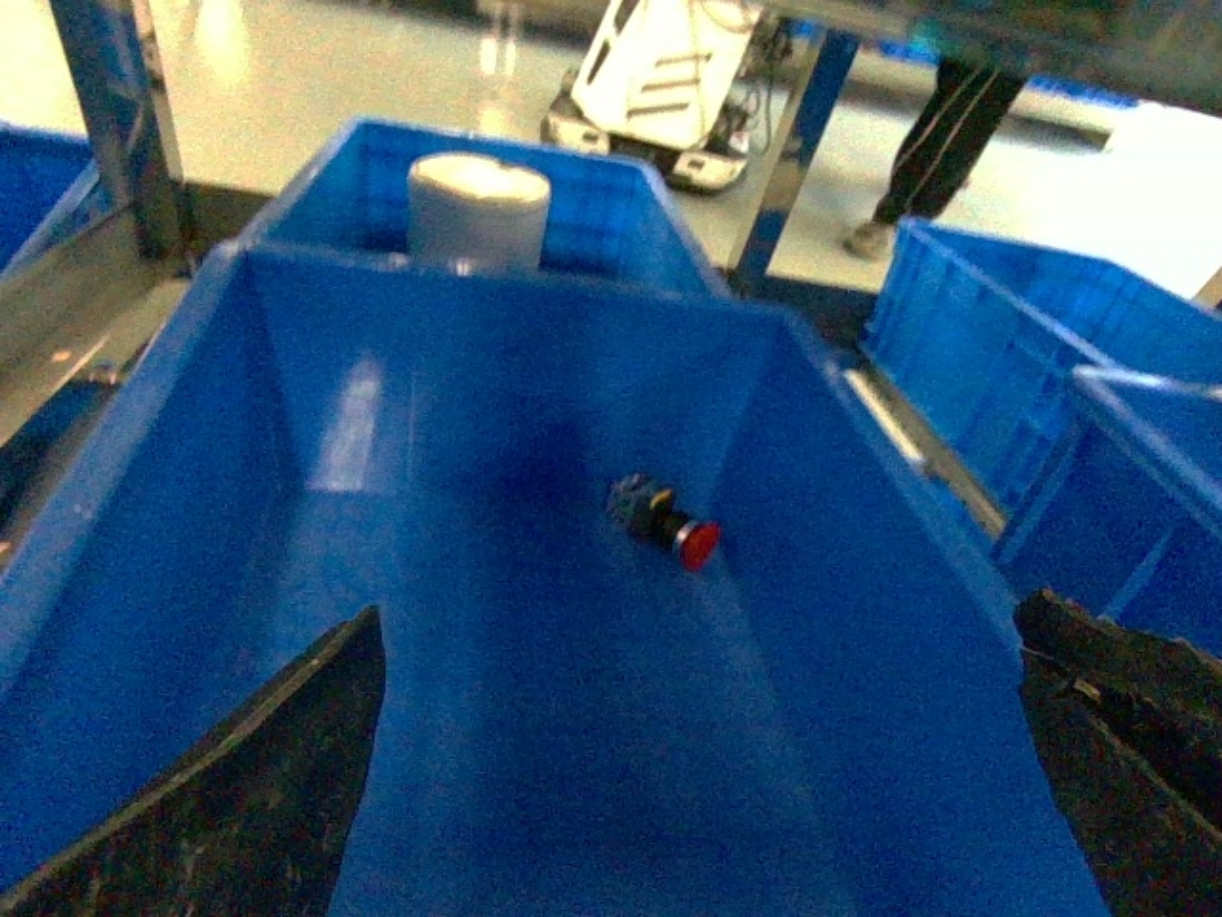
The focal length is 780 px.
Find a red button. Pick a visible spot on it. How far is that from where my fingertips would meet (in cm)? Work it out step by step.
Where the fingertips would meet: at (694, 650), depth ≈ 10.0 cm
Red button: at (669, 524), depth ≈ 54.2 cm
Forward = object depth − fingertip depth = 54.2 − 10.0 = 44.2 cm
Right of the fingertips ≈ 2.1 cm
Down from the fingertips ≈ 1.1 cm
Total distance = √(forward² + right² + down²) = √(44.2² + 2.1² + 1.1²) = 44.3 cm
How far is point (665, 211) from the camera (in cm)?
72.4
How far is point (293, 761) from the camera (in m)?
0.077
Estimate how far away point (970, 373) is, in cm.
78.1
